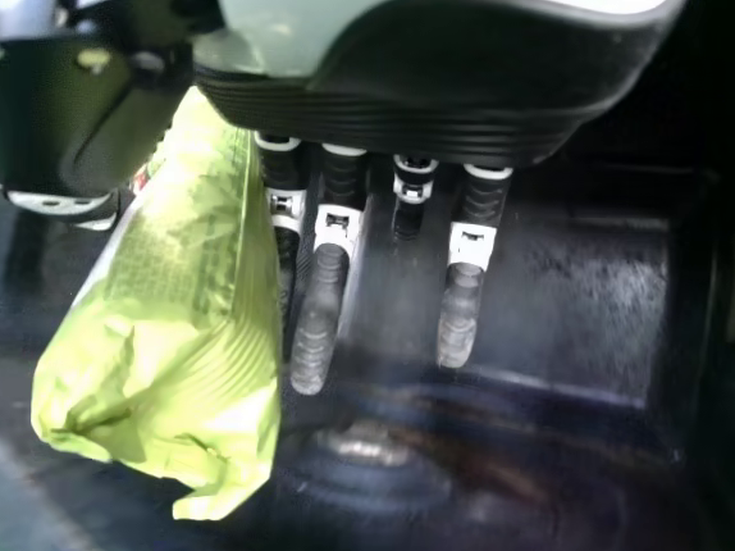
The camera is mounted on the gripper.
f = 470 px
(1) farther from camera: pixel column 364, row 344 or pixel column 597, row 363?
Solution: Pixel column 364, row 344.
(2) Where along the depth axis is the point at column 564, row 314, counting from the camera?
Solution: 33.2 centimeters.
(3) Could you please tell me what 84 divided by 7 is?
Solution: 84 divided by 7 is 12.
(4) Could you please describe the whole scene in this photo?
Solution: A shiny yellow-green packet with a crumpled end is on the left, next to several dark, ribbed, finger-like parts with white bands. A large rounded dark part covers the top of the view, and behind everything is a dark, glossy surface. The picture is somewhat blurry, with bright reflections in places.
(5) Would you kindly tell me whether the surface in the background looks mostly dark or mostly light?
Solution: Mostly dark.
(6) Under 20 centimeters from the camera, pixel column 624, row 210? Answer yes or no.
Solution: No.
